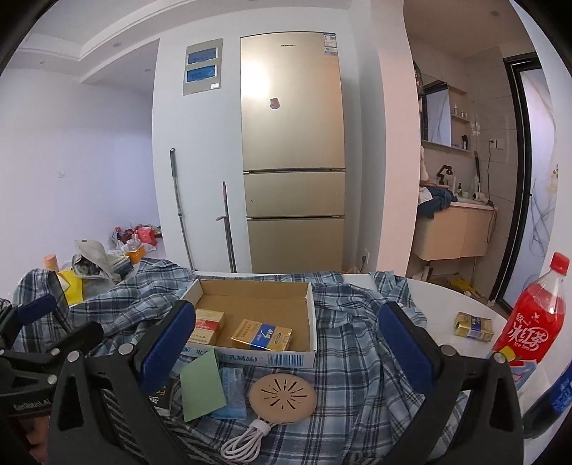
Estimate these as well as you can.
Which of the surface at (171, 115) or the surface at (151, 80) is the shorter distance from the camera?
Answer: the surface at (171, 115)
In the actual world, the surface at (130, 151) is how far from the surface at (231, 222)? Roughly is fine. Spell it out.
Answer: two hundred forty centimetres
How far is the surface at (317, 105) from where the picture was taken? Roughly is fine. Spell it out.
Answer: ninety-five centimetres
What's the camera's distance to the surface at (415, 308)? Roughly is fine. Spell it out.
Answer: thirty-three centimetres
How far into the scene is the surface at (402, 201), counting from the camera? Roughly is fine. Spell it out.
Answer: one hundred seventeen centimetres
Estimate the camera's range to the surface at (231, 222). Roughly is fine. Spell it out.
Answer: one hundred seventy-two centimetres
